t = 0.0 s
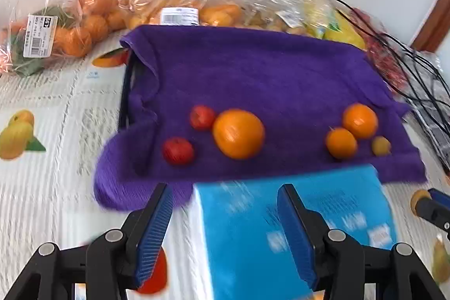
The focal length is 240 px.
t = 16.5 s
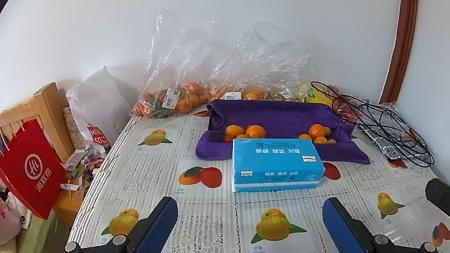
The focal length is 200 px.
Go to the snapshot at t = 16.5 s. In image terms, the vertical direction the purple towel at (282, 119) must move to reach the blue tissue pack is down.
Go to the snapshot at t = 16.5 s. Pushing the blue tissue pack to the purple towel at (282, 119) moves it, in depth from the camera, farther
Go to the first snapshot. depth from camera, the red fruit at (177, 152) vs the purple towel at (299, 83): closer
